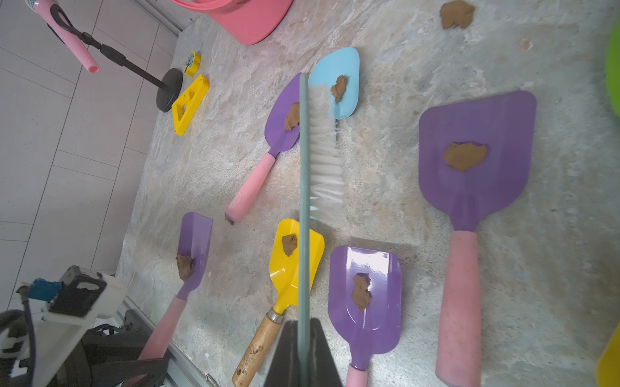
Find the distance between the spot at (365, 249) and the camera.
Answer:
21.0 centimetres
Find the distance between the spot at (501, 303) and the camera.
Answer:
16.2 centimetres
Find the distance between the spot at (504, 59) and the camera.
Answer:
19.1 centimetres
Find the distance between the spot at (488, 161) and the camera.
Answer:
17.2 centimetres
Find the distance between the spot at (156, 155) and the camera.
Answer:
60.2 centimetres
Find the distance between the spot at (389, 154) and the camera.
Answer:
23.1 centimetres
